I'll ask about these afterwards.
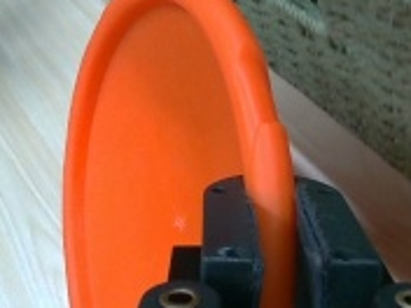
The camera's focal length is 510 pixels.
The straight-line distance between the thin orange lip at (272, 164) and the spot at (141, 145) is 121 mm.
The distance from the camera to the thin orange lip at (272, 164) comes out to 91 mm.
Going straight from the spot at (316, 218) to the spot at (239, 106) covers 27 mm.
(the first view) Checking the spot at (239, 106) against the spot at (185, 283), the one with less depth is the spot at (185, 283).
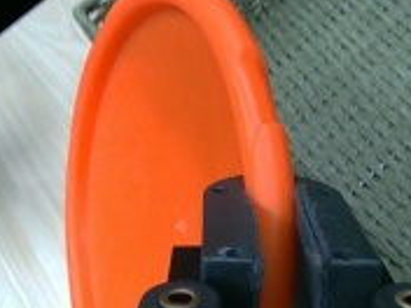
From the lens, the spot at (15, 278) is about 410 mm away.
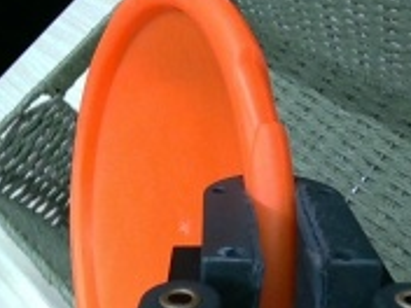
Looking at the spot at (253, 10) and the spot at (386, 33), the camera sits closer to the spot at (386, 33).
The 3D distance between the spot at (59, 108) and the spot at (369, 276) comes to 339 mm.
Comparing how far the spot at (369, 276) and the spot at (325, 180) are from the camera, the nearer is the spot at (369, 276).
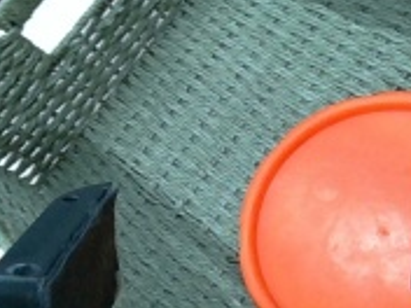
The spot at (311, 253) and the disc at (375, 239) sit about 32 mm from each other.
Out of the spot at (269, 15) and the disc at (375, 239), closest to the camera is the disc at (375, 239).
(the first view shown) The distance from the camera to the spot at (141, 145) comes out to 205 mm.
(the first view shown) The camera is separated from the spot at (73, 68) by 387 mm.
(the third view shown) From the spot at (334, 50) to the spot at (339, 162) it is 91 mm.
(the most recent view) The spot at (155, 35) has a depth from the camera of 397 mm.
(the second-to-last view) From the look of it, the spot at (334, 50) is 397 mm from the camera.
